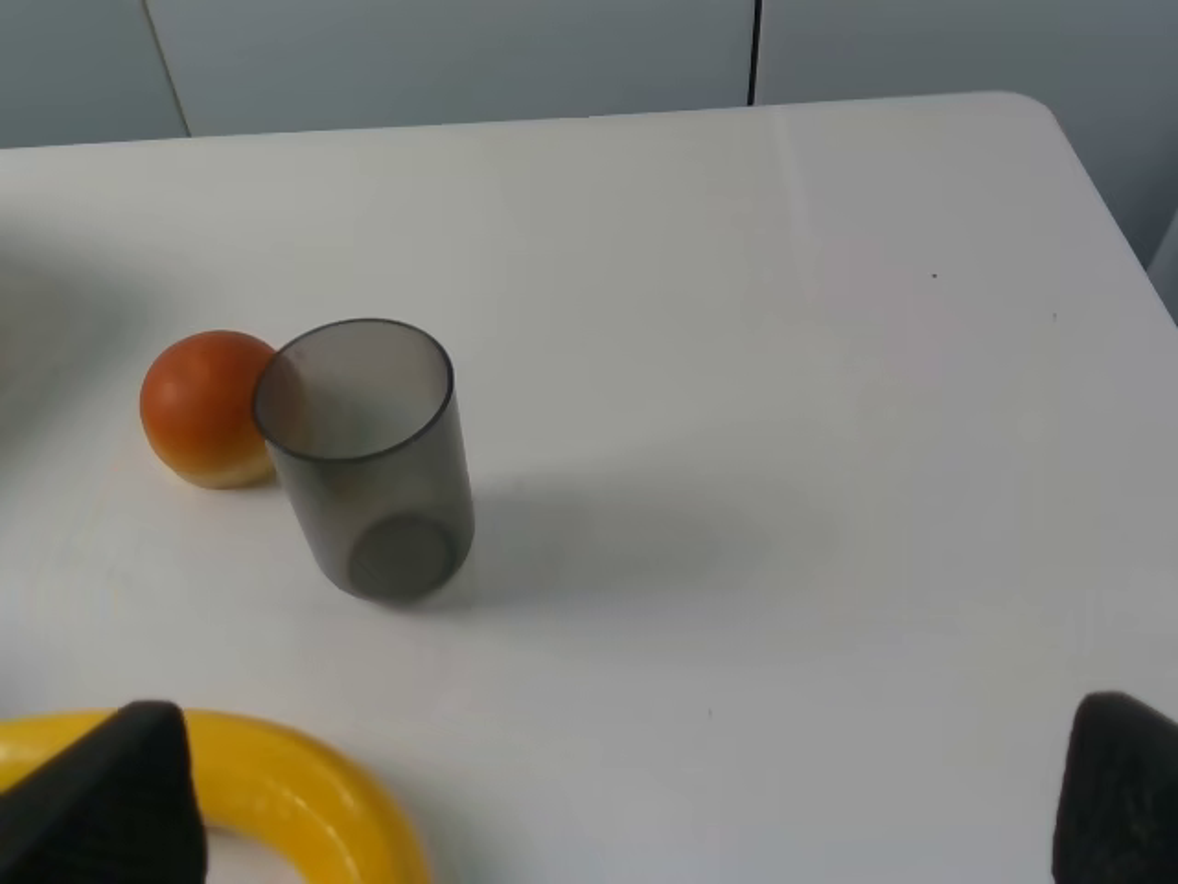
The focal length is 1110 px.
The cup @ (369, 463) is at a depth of 37 cm.
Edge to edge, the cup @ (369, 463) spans 7 cm.
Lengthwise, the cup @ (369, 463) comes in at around 11 cm.
